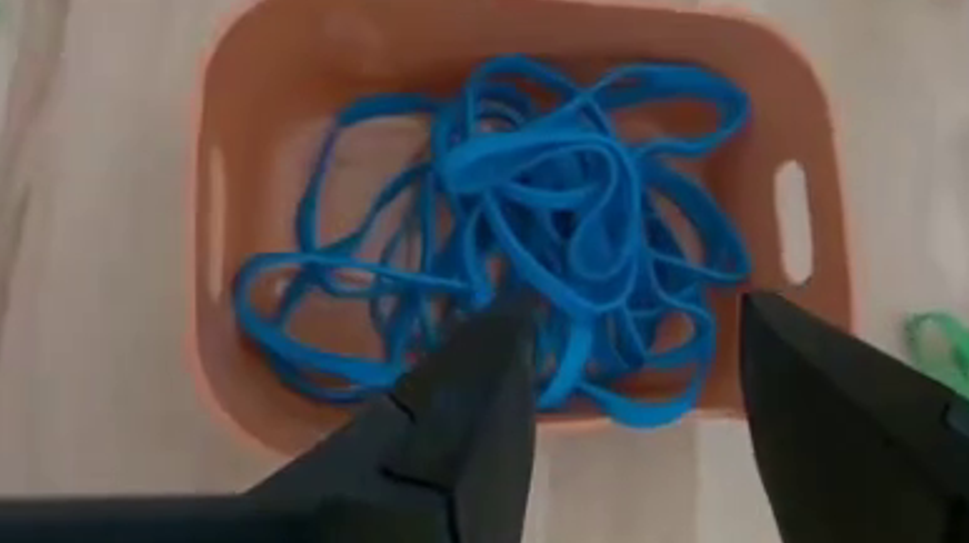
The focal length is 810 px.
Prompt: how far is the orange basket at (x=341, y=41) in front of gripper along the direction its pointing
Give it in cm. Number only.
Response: 10.2

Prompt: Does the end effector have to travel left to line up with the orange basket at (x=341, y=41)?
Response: yes

